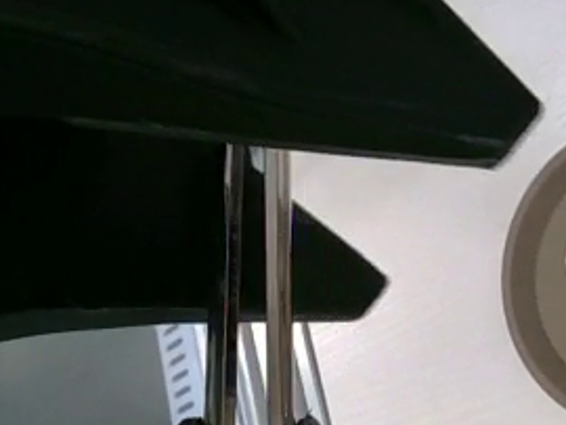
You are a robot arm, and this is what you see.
viewer distance to point (120, 19): 10.0 cm
viewer distance to point (525, 277): 34.4 cm
direct distance point (5, 17)–point (321, 409): 37.5 cm
closer one (point (145, 363), point (22, 63)): Point (22, 63)
lens-to-point (321, 409) distance: 43.7 cm
foreground pick, point (164, 338) vs point (5, 17): Point (5, 17)
